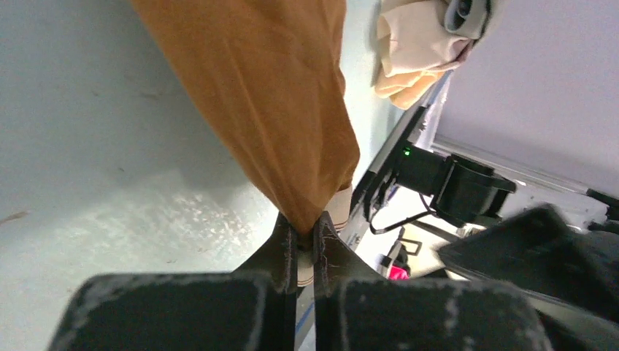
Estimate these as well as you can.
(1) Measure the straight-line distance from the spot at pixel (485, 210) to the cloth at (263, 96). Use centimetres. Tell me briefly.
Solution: 39 cm or so.
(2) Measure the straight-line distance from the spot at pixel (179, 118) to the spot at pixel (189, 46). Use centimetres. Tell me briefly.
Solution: 4 cm or so.
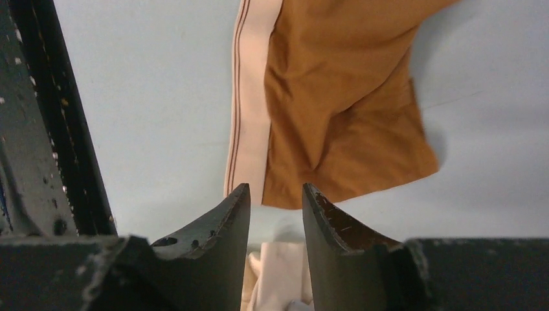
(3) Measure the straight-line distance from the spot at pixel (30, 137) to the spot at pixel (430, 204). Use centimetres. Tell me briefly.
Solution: 38 cm or so.
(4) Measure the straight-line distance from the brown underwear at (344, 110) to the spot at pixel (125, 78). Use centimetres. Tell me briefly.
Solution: 19 cm or so.
